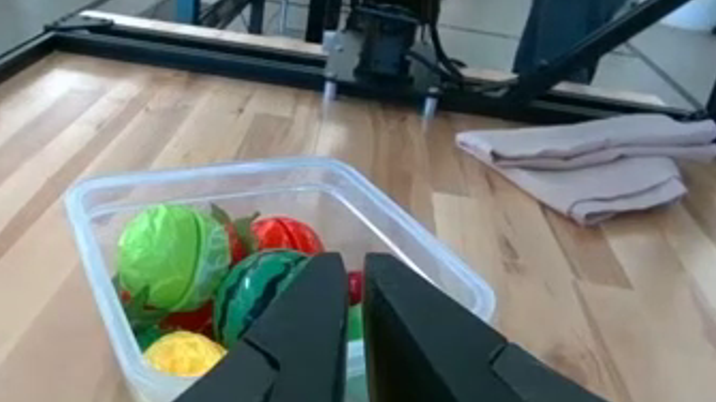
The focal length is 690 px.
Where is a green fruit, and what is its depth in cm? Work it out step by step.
Pixel: (266, 270)
Edges: (215, 325), (285, 251)
Apparent size = sqrt((285 - 215)**2 + (325 - 251)**2) = 102 px
Real size ~ 4.7 cm
Depth = focal length * real size / apparent size = 690 * 4.7 / 102 = 31.8 cm
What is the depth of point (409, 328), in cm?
7.9
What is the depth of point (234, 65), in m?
0.77
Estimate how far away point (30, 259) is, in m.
0.41
